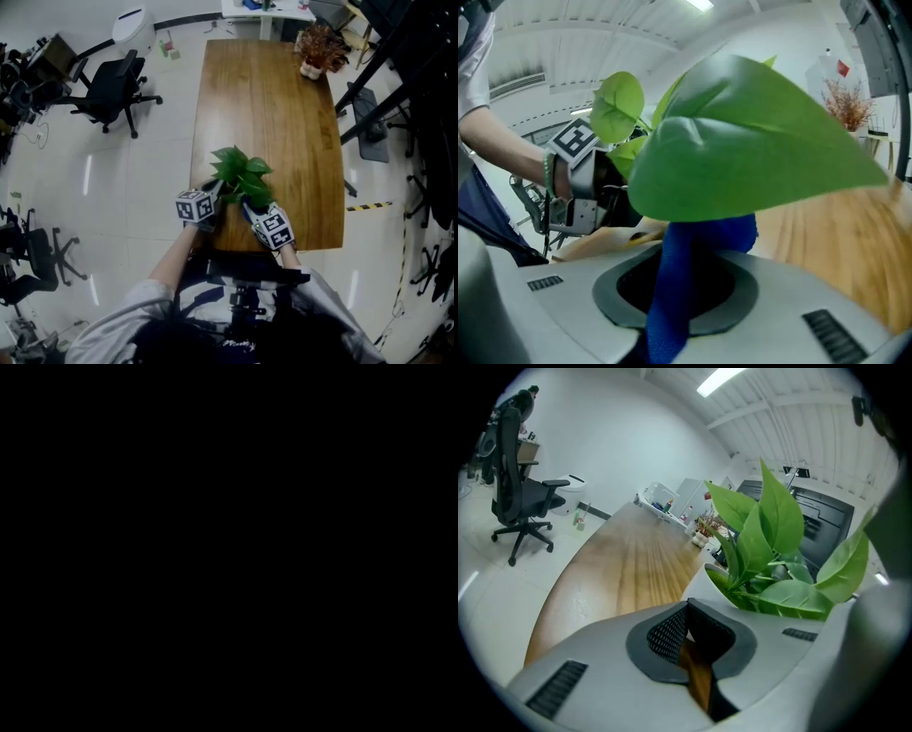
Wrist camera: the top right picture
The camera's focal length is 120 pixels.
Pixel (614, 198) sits 0.168 m from the camera.
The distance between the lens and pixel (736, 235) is 0.098 m.
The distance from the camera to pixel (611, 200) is 0.166 m.
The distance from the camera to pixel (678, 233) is 0.093 m.
